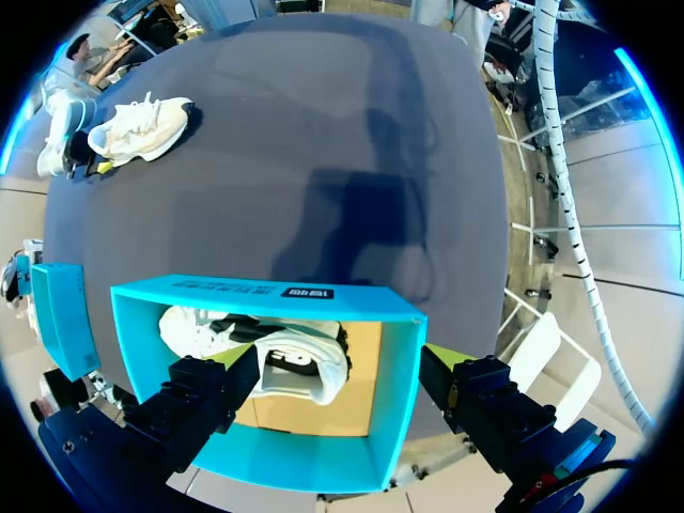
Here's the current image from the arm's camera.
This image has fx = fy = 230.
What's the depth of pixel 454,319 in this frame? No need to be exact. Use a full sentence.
The camera sees pixel 454,319 at a depth of 34 cm.
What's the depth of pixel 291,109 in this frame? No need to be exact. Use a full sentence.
The camera sees pixel 291,109 at a depth of 31 cm.
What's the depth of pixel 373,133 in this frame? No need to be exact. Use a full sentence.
The camera sees pixel 373,133 at a depth of 31 cm.
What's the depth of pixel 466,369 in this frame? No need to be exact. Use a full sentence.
The camera sees pixel 466,369 at a depth of 7 cm.
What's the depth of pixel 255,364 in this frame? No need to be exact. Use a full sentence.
The camera sees pixel 255,364 at a depth of 10 cm.
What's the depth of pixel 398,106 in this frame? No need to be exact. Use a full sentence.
The camera sees pixel 398,106 at a depth of 31 cm.
